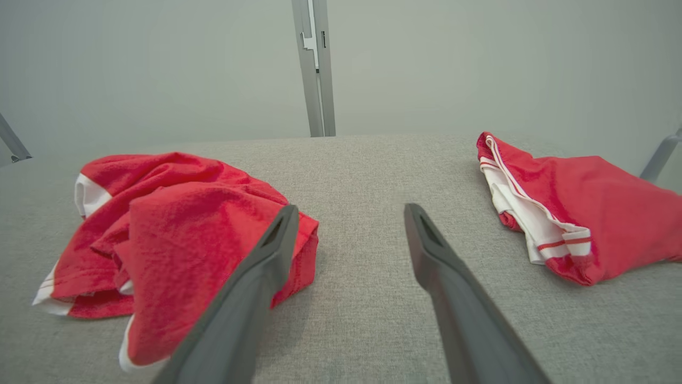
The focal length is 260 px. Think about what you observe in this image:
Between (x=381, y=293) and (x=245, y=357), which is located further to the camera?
(x=381, y=293)

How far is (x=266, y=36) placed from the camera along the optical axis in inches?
24.82

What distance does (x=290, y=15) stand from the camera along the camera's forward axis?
0.604 meters

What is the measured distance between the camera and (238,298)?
67 mm

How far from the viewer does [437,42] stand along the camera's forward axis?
625mm

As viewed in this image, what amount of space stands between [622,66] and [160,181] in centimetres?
99.2

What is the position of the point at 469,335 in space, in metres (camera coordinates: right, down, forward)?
(0.031, 0.034, 0.061)

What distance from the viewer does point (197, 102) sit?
725mm

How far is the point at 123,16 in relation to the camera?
0.613 m

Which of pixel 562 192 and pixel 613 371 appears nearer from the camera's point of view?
pixel 613 371

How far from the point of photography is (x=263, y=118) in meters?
0.745

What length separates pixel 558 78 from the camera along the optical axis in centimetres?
64.7

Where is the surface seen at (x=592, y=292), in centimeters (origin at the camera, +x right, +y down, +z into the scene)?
(19.0, 7.7, 18.9)

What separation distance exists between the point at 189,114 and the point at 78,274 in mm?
667

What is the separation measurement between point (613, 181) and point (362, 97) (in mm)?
560

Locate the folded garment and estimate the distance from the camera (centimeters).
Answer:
[565,208], 22.9 centimeters

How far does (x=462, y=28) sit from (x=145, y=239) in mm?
731

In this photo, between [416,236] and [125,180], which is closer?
[416,236]
